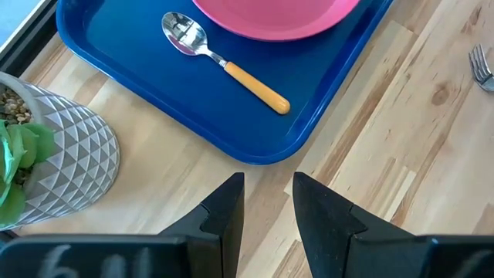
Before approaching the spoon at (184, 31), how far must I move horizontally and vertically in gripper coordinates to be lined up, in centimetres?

left 9.3 centimetres and up 7.9 centimetres

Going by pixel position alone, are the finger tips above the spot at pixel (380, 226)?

yes

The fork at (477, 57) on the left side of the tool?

no

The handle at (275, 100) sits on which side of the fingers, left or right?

right

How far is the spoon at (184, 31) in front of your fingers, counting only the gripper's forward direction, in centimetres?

about 24.7 centimetres

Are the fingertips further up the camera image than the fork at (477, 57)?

no

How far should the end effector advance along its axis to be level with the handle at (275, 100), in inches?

about 8.5 inches

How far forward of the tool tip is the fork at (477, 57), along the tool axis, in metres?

about 0.265 metres

